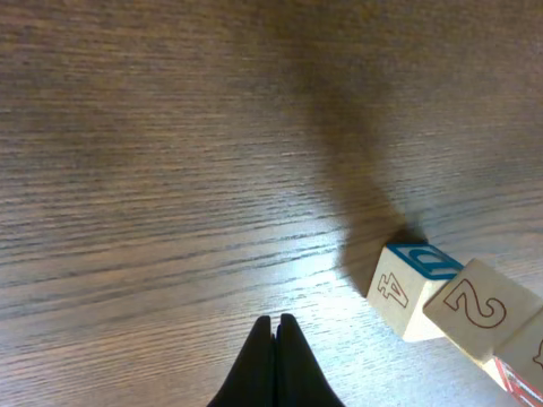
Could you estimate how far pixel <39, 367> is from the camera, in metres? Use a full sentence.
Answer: Along the camera's viewing axis, pixel <39, 367> is 0.128 metres out.
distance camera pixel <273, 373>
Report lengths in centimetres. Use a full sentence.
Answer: Measured from the camera, pixel <273, 373> is 7.0 centimetres away.
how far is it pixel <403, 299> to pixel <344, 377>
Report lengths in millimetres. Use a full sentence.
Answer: Pixel <344, 377> lies at a distance from pixel <403, 299> of about 68 millimetres.
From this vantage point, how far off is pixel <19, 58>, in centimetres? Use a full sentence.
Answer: The estimated depth of pixel <19, 58> from the camera is 9.4 centimetres.
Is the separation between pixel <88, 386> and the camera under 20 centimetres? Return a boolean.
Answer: true
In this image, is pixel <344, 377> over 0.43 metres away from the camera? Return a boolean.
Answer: false
